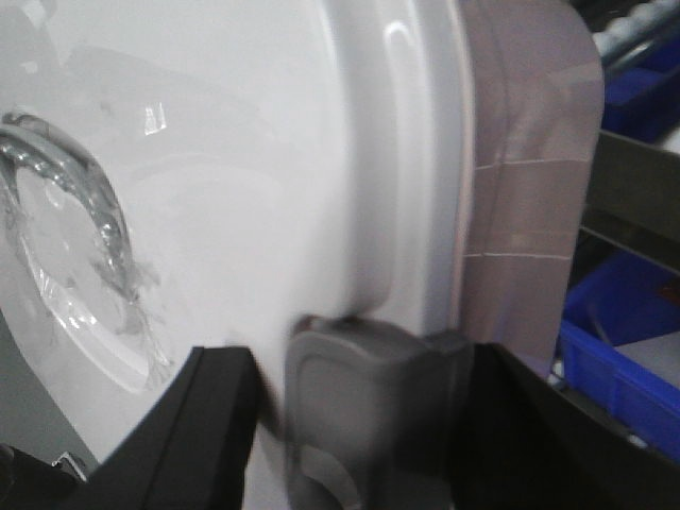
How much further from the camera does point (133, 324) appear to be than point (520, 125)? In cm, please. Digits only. 8
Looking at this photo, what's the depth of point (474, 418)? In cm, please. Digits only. 9
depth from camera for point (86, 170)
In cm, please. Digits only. 15
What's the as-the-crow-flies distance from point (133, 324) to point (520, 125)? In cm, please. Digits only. 14
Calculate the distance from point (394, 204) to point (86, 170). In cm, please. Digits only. 10
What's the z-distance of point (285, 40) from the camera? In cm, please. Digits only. 8
